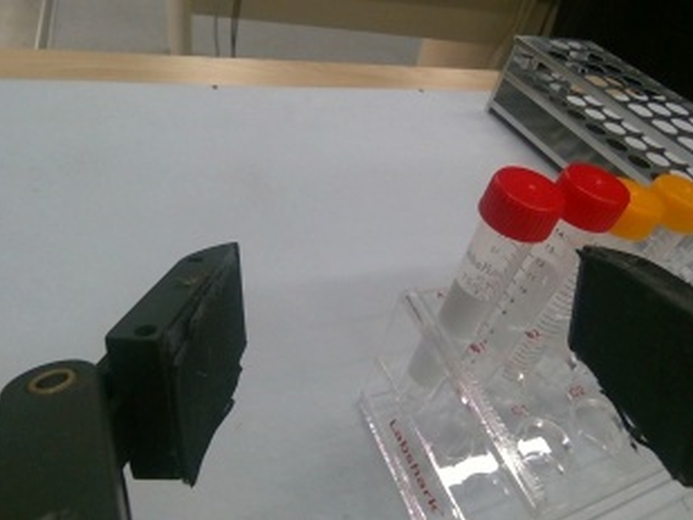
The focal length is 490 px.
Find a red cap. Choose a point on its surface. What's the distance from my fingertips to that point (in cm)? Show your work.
Where the fingertips would meet: at (402, 277), depth ≈ 11.2 cm
Red cap: at (521, 200), depth ≈ 12.5 cm
Ahead = object depth - fingertip depth = 12.5 - 11.2 = 1.3 cm
Right of the fingertips ≈ 3.2 cm
Down from the fingertips ≈ -2.0 cm
Total distance = √(ahead² + right² + down²) = √(1.3² + 3.2² + (-2.0)²) = 4.0 cm
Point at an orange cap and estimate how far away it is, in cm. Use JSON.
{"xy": [644, 211], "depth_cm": 15.0}
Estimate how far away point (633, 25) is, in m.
1.333
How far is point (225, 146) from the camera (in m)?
0.338
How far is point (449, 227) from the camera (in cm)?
33.0
